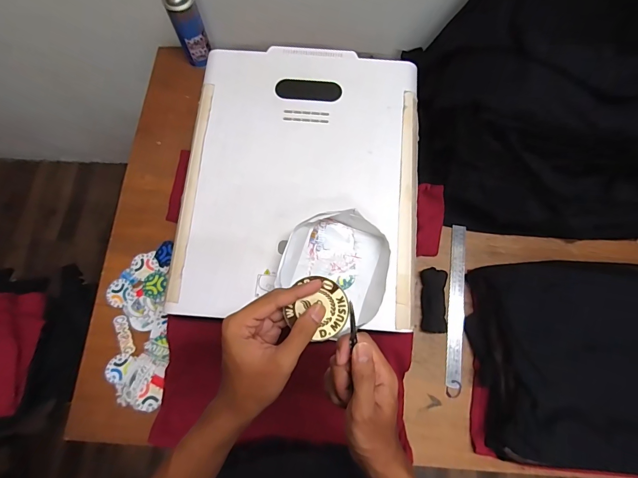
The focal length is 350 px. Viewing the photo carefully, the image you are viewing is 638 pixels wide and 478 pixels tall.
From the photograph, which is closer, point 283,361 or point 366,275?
point 283,361

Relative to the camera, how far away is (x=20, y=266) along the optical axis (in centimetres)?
156.3

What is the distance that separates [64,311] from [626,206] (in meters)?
1.252

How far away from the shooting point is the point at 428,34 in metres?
0.805

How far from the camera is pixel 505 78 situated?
0.552m

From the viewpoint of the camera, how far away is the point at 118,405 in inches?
26.38

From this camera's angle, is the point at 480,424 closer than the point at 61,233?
Yes

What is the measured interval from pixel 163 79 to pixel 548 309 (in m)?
0.983

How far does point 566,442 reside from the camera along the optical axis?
61.9 centimetres

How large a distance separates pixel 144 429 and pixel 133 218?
42.2cm

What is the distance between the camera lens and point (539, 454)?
0.591 m

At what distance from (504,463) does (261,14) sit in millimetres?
1060

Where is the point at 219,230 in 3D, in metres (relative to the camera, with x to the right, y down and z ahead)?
(-0.169, -0.015, 0.598)

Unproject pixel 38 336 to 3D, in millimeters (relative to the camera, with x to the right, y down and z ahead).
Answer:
(-636, 222, 803)

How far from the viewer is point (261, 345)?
33.8 centimetres

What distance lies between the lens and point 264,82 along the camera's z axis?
2.188ft

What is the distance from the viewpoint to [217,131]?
25.16 inches

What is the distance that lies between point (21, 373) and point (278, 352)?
0.789 meters

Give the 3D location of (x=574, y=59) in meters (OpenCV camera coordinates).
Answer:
(0.379, -0.267, 0.526)

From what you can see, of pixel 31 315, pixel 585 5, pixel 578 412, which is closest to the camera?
pixel 585 5

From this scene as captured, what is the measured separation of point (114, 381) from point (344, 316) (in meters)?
0.570

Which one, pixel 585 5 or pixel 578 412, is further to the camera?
pixel 578 412

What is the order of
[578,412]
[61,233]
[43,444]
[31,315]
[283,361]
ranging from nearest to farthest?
[283,361]
[578,412]
[31,315]
[43,444]
[61,233]
